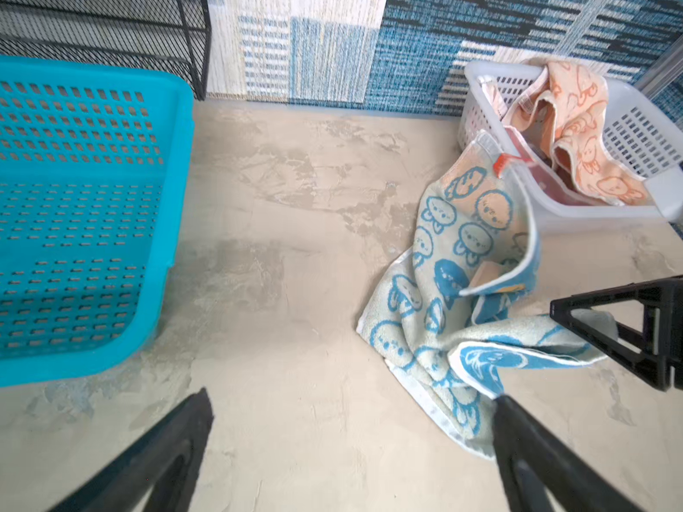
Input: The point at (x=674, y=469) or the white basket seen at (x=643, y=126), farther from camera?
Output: The white basket seen at (x=643, y=126)
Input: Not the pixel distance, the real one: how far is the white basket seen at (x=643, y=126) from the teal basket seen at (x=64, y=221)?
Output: 32.9 inches
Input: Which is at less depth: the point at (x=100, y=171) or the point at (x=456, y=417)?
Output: The point at (x=456, y=417)
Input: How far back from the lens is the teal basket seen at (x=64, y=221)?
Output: 12.2 inches
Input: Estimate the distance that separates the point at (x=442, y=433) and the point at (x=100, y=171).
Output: 17.7 inches
